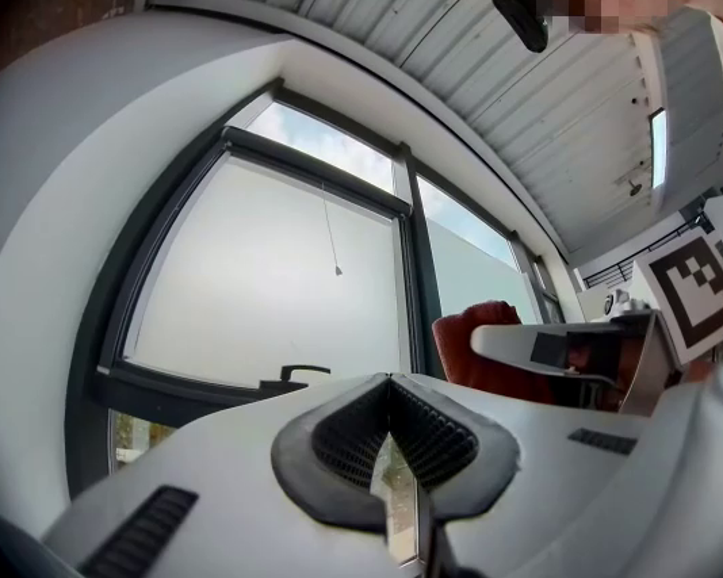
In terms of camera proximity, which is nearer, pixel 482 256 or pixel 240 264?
pixel 240 264

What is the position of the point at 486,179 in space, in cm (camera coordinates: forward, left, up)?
(145.9, -110.0, 97.4)

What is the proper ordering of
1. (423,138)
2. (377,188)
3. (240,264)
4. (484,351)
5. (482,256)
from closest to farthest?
(484,351)
(240,264)
(377,188)
(423,138)
(482,256)

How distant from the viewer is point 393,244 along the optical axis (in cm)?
91.7

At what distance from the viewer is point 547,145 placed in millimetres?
1201

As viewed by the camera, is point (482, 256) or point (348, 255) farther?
point (482, 256)

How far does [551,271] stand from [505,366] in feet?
11.325

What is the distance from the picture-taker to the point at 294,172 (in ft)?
2.315

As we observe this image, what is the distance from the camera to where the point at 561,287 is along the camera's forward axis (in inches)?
83.59

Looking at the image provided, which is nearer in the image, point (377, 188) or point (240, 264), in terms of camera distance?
point (240, 264)

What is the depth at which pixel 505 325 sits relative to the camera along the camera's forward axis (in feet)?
0.412

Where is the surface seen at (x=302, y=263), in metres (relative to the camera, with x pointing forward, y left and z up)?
(0.668, 0.196, 0.084)

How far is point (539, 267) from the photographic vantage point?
2307 mm

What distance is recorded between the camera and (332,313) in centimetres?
65.8

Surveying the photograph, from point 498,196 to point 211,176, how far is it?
2.200 m

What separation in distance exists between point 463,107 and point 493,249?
1.291 m

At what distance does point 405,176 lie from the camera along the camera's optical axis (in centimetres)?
105.7

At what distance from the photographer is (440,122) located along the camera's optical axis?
3.669 feet

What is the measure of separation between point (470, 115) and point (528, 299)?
6.020 feet

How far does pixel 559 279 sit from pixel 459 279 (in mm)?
2500

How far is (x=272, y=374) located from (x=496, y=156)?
2.091 metres

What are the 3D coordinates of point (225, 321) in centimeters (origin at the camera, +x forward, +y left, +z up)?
(49.2, 35.5, -8.8)

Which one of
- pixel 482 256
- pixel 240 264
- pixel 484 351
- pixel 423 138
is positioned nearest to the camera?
pixel 484 351
